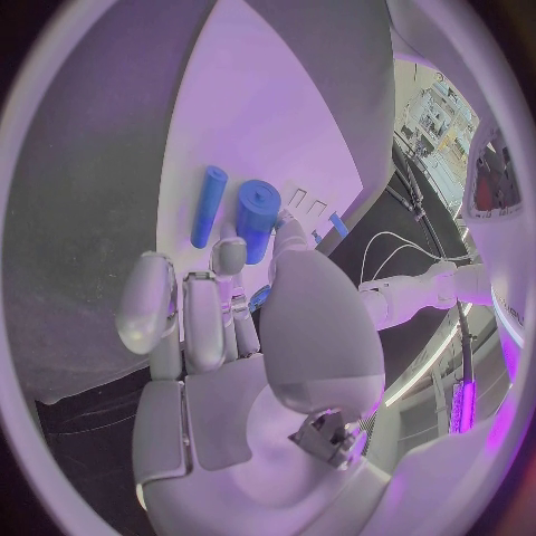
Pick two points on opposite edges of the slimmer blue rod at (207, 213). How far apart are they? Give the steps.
Physical size ≈ 5.0 cm
Opposite edges: (199, 248), (218, 168)
Size in the image = √((218 - 199)² + (248 - 168)²) = 82 px
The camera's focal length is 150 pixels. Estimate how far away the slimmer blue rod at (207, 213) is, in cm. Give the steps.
Depth = focal length × physical size / size in the image = 150 × 5.0 / 82 = 9.1 cm
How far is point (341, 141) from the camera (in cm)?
13.5
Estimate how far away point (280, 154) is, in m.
0.109
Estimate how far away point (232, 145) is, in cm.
8.3
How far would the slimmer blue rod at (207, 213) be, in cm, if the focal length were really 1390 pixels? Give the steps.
Depth = focal length × physical size / size in the image = 1390 × 5.0 / 82 = 84.8 cm
